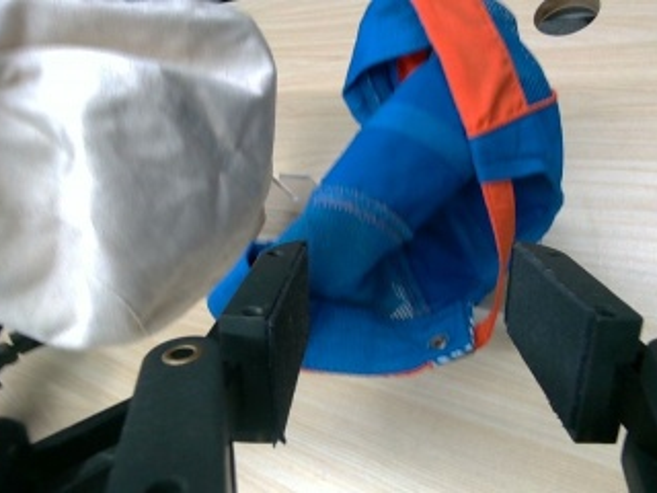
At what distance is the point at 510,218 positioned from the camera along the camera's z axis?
0.576 feet

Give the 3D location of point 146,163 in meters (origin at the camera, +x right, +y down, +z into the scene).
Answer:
(-0.080, -0.037, 0.205)

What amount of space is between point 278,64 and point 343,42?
0.082 meters

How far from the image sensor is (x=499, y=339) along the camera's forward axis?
0.275 metres

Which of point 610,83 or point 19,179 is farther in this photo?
point 610,83

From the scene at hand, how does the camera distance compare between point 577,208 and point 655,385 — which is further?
point 577,208

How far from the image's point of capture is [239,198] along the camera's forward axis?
0.237m

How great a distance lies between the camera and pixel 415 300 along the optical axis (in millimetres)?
218

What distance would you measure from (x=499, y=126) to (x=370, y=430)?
0.218 m

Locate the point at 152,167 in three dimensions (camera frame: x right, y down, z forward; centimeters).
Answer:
(-7.7, -3.5, 20.7)

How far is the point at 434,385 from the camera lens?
28.5 cm

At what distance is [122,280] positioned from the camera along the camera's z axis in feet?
0.685

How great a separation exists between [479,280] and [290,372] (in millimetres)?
160

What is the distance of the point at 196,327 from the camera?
410 mm

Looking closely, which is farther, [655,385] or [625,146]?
[625,146]

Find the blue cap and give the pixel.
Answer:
[419,237]

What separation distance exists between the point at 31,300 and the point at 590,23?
0.406 metres

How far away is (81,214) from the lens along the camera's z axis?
204 mm
